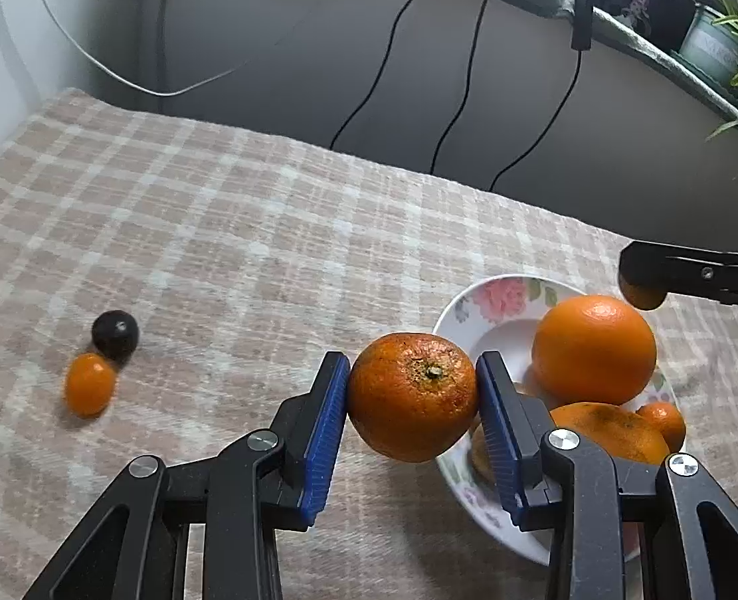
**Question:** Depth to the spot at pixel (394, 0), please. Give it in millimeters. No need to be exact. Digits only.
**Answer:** 331

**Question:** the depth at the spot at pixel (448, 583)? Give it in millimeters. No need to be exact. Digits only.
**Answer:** 150

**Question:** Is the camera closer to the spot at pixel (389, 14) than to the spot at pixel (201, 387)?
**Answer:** No

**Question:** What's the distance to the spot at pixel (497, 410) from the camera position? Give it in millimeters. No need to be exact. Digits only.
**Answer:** 93

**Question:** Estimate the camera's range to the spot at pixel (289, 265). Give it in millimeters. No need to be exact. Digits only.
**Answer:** 242

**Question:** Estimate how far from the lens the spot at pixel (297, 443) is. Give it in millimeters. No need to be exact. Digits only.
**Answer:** 85

